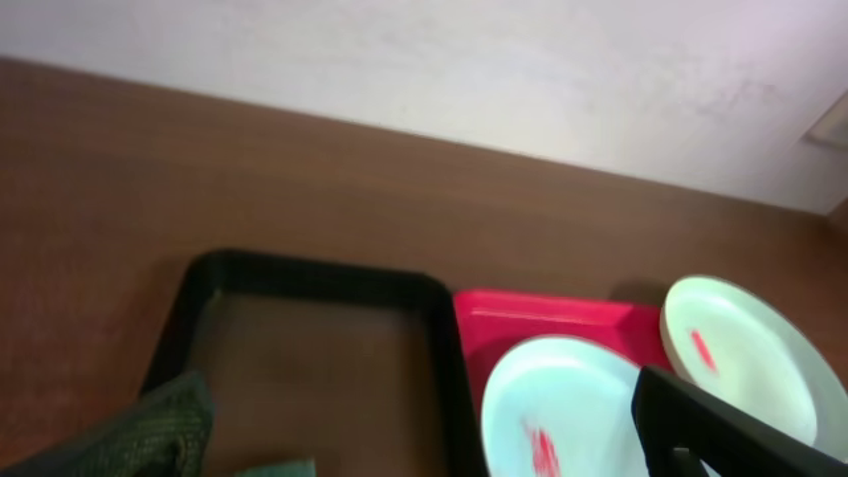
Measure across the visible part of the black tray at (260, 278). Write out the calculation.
Physical size ≈ 18.8 cm
Opposite edges: (153, 361), (463, 365)
Size in the image = √((463 - 153)² + (365 - 361)²) = 310 px
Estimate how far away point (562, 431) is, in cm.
31.3
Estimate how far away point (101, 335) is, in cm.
27.1
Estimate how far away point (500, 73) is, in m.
0.567
